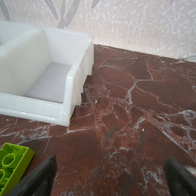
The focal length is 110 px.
Operator: how far is the upside-down green brick at <2, 169> away from the gripper tips
Robot: 12.4 centimeters
